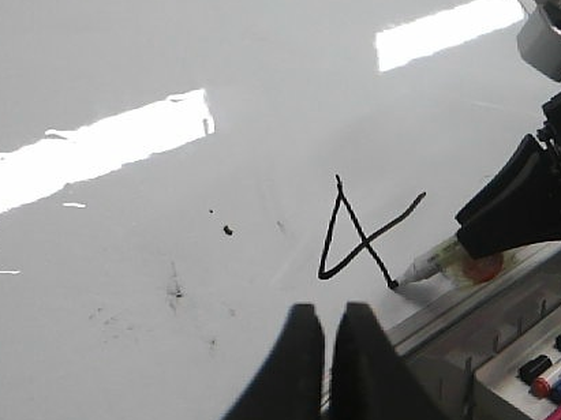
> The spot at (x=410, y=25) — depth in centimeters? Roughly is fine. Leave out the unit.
57
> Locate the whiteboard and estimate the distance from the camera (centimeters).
(x=96, y=25), 45 centimetres
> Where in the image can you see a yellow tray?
Yellow tray not visible
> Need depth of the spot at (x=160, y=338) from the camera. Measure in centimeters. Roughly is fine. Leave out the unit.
38
